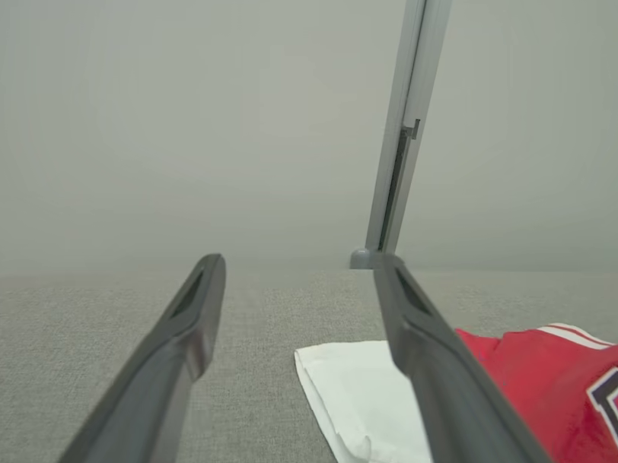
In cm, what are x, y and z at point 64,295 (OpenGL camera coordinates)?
(-23.8, -6.2, -35.6)

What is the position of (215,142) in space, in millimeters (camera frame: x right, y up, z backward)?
(-162, 155, -650)

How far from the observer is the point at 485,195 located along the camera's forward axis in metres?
0.721

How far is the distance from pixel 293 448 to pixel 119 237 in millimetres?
612

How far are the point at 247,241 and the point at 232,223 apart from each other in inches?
1.92

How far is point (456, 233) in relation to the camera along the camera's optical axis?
75.4 centimetres

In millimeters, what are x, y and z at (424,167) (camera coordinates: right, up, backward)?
(217, 119, -692)

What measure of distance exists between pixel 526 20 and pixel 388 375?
24.89 inches

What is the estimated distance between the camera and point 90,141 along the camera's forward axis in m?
0.628

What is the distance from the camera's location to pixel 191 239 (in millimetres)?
722

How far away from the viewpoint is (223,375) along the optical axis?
26.8 centimetres

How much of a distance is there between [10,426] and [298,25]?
1.979 ft

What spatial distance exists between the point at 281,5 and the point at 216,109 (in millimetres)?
190

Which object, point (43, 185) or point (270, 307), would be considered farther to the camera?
point (43, 185)

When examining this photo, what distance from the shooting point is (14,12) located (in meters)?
0.536

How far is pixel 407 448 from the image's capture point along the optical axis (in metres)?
0.219

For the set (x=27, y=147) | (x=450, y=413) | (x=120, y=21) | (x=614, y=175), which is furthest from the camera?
(x=614, y=175)

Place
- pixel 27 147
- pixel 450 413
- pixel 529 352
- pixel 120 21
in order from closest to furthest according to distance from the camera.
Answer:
pixel 450 413
pixel 529 352
pixel 120 21
pixel 27 147

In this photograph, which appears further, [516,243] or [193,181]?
[516,243]

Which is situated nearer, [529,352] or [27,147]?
[529,352]

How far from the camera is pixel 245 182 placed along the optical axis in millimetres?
685

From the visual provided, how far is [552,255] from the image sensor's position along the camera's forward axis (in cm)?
79.1

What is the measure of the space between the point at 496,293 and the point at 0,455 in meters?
0.444
